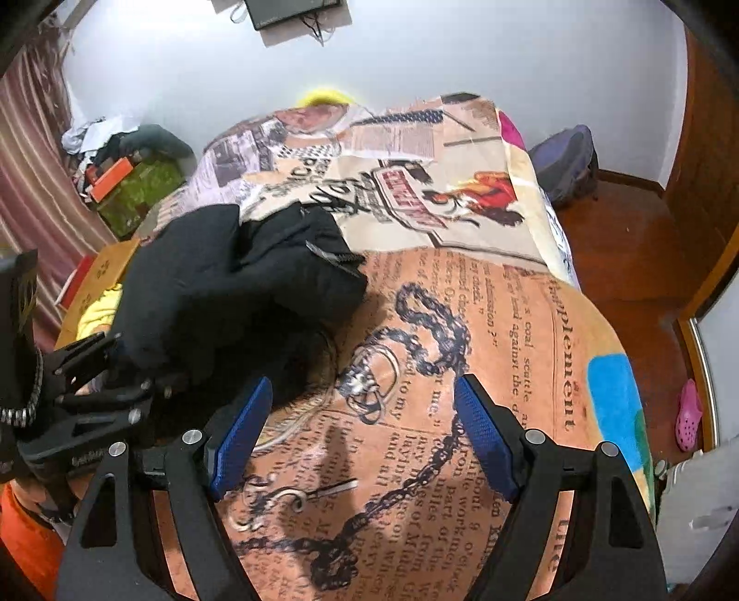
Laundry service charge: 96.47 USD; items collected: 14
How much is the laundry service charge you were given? The laundry service charge is 96.47 USD.
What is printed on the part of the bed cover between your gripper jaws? Lines of text and dark chains
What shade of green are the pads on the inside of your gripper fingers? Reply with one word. Blue
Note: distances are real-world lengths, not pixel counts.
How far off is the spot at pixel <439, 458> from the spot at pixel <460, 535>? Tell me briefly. 5.0 cm
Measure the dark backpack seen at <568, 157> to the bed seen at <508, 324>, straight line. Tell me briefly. approx 121.1 cm
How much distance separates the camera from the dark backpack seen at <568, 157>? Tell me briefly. Somewhere near 85.4 cm.
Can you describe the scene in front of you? I'm looking at a bedroom with a large bed under a printed cover, and a bunched-up black cloth item lies on the left side of the bed. A dark backpack sits on the reddish-brown floor beyond the bed, with a curtain on the left and a wooden door on the right. My two gripper jaws reach in from the bottom of the view.
